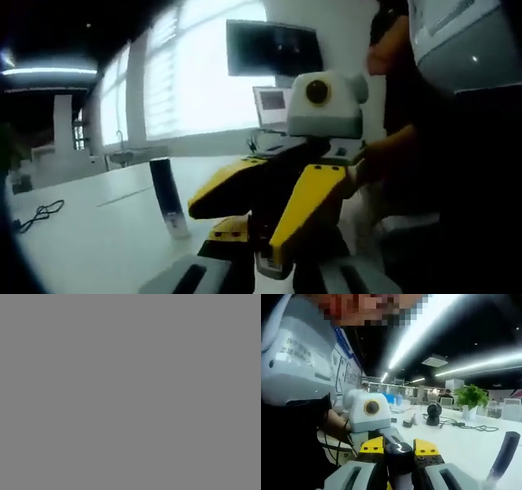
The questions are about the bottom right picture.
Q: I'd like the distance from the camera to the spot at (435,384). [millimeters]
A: Around 4754 mm.
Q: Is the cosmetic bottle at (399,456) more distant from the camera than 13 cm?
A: Nope.
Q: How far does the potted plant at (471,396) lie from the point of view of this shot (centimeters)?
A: Around 61.7 cm.
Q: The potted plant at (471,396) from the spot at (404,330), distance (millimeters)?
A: Around 2401 mm.
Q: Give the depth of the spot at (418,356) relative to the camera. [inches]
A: Around 149.1 in.
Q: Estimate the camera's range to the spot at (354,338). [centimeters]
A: Around 276.4 cm.
